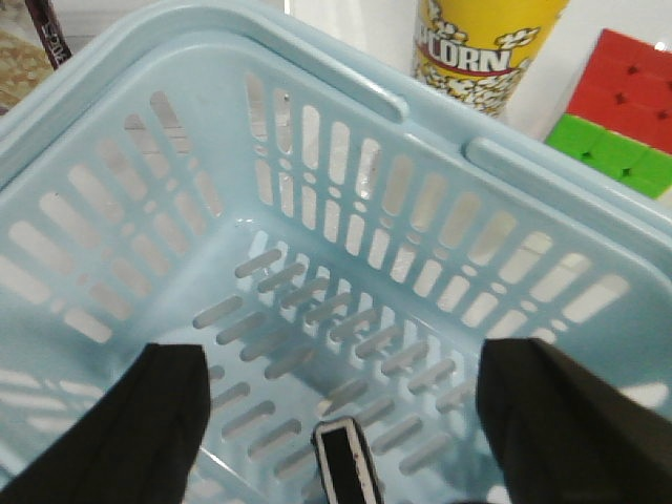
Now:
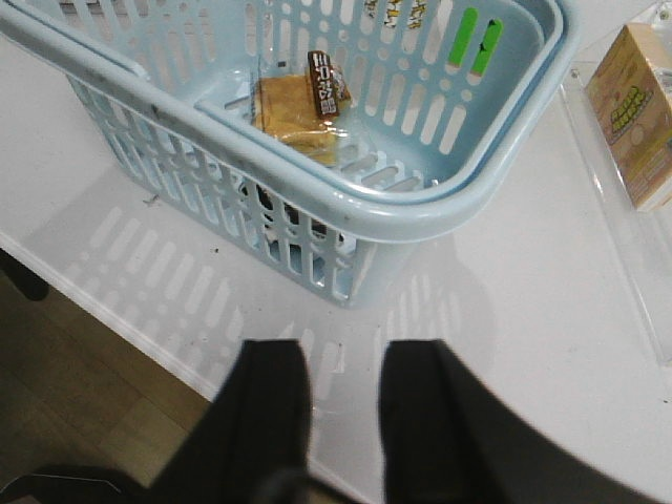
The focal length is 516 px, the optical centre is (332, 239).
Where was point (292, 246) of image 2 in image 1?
out of view
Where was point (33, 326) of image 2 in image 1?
hidden
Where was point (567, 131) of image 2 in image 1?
out of view
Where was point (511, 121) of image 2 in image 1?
out of view
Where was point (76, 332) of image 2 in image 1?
hidden
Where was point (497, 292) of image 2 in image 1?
out of view
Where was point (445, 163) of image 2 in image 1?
hidden
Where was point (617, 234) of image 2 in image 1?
out of view
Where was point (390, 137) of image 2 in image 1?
[447, 323]
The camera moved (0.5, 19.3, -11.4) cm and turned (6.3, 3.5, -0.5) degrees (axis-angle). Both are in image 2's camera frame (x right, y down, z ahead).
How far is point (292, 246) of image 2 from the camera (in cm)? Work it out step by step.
Match in image 1: out of view, so can't triangulate
Depth by eye ≈ 38.2 cm
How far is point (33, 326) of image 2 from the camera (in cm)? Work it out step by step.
Match in image 1: hidden, so can't triangulate
Depth by eye ≈ 122.3 cm
